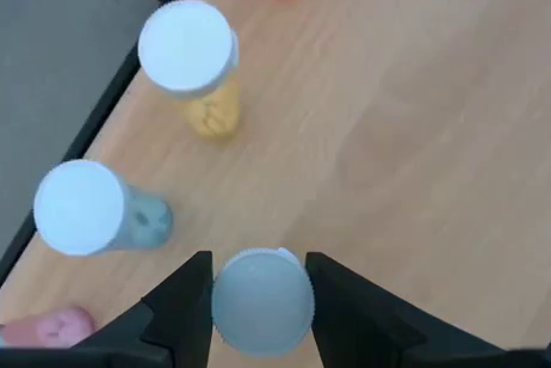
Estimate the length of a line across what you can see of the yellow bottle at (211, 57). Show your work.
Actual size: about 2.4 cm
Edge pixels: (169, 94), (235, 37)
Size in the image = sqrt((235 - 169)^2 + (94 - 37)^2) = 87 px
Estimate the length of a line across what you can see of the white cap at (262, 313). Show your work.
Actual size: about 2.5 cm
Edge pixels: (262, 249), (262, 355)
Size in the image = 355 - 249 = 106 px
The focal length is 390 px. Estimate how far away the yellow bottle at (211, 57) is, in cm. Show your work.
Depth = focal length * actual size / size in the image = 390 * 2.4 / 87 = 10.8 cm
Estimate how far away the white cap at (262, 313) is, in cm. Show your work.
Depth = focal length * actual size / size in the image = 390 * 2.5 / 106 = 9.2 cm
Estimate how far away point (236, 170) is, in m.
0.16
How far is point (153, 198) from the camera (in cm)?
15.0
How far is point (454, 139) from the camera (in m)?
0.15
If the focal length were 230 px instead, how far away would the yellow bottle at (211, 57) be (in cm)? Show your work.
Depth = focal length * actual size / size in the image = 230 * 2.4 / 87 = 6.3 cm
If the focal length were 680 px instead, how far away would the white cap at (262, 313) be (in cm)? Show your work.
Depth = focal length * actual size / size in the image = 680 * 2.5 / 106 = 16.0 cm
